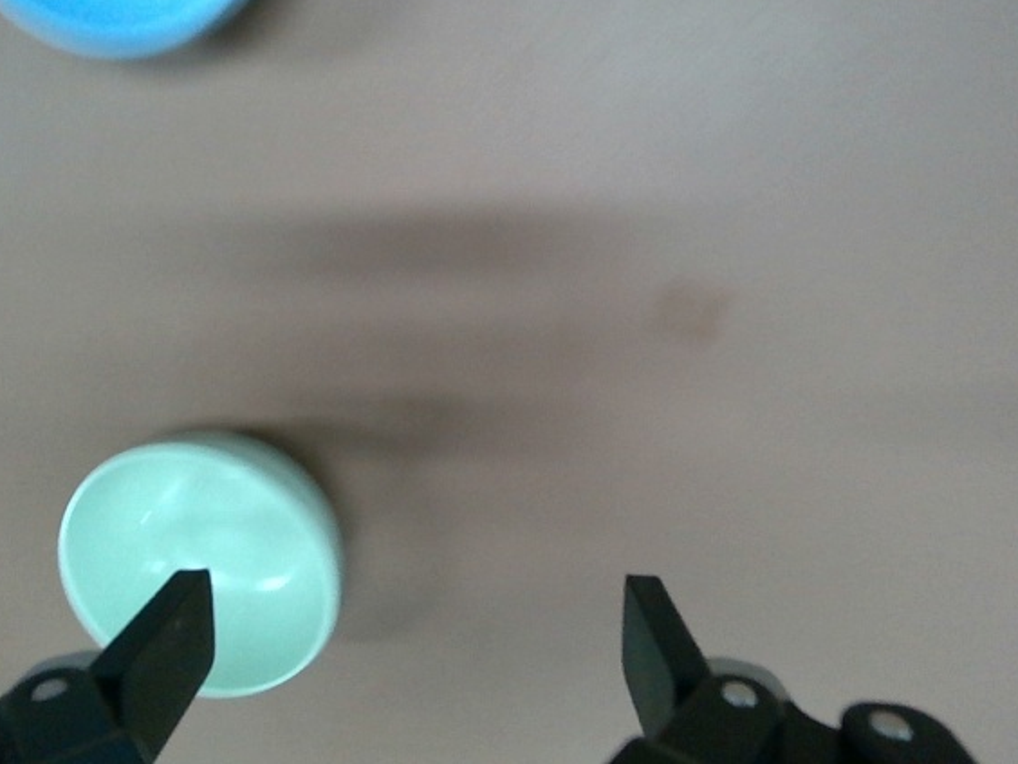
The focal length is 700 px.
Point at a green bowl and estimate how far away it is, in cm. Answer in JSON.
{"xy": [219, 503], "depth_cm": 35.3}
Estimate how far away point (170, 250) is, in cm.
33.3
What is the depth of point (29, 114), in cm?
32.1
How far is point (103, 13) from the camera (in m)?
0.268
